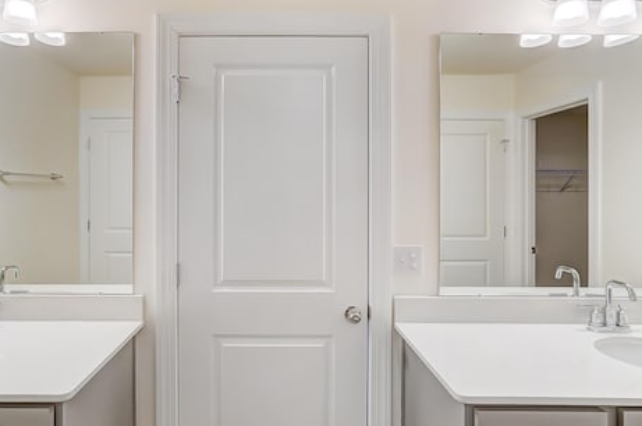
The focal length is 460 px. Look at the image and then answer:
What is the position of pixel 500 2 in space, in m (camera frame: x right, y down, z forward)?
(0.71, -0.84, 1.85)

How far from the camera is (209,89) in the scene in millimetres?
1769

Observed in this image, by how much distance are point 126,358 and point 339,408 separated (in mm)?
862

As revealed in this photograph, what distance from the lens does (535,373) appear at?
54.3 inches

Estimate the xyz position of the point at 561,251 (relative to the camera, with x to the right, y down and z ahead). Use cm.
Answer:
(94, 15, 189)

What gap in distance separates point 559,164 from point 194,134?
1445 millimetres

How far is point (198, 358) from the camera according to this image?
181 centimetres

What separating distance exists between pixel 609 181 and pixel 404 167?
79 cm

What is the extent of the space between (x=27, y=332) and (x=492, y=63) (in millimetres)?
2041

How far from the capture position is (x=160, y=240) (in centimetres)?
176

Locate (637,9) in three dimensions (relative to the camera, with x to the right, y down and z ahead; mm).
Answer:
(1230, -801, 1873)

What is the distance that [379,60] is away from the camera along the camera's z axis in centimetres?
181

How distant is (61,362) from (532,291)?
1719mm

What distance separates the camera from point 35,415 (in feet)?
3.84

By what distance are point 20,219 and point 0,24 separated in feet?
2.56

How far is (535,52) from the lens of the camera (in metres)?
1.84

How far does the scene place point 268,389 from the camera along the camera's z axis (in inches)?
72.4

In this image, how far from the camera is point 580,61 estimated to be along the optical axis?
1.87 metres
